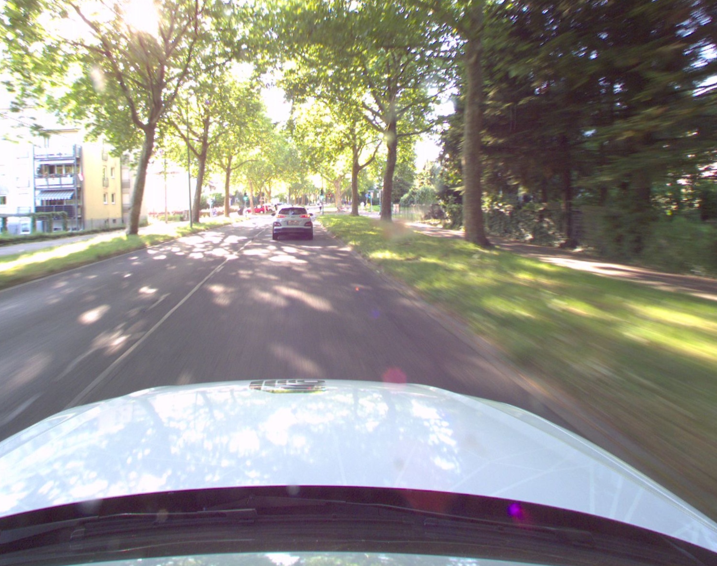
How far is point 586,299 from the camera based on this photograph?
714 cm

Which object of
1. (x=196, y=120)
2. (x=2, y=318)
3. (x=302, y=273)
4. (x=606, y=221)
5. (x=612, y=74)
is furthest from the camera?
(x=196, y=120)

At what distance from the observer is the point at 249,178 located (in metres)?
74.8

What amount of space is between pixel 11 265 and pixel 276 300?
8167 millimetres

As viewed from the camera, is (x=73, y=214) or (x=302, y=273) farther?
(x=73, y=214)

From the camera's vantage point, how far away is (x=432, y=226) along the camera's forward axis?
3512 centimetres

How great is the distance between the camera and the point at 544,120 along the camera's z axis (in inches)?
586

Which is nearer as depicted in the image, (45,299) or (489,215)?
(45,299)

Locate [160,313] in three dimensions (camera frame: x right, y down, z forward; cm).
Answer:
(-287, 46, 646)

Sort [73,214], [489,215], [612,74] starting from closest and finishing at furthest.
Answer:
1. [612,74]
2. [489,215]
3. [73,214]

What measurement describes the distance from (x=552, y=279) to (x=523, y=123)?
9305 millimetres

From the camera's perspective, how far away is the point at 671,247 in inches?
591

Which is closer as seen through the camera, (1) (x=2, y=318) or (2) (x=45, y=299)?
(1) (x=2, y=318)

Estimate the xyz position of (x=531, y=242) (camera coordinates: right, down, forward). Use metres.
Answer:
(7.34, -1.87, 22.02)

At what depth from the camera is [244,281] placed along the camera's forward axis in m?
9.17

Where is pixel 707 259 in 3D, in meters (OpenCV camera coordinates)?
(8.76, -0.74, 13.73)

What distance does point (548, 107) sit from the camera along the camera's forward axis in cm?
1526

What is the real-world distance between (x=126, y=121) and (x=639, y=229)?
22.8m

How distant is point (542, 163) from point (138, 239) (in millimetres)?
15324

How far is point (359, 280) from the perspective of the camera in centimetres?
950

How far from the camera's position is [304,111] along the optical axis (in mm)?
31816

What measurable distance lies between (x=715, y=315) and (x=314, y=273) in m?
6.61

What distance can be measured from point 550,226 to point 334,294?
16.2 metres
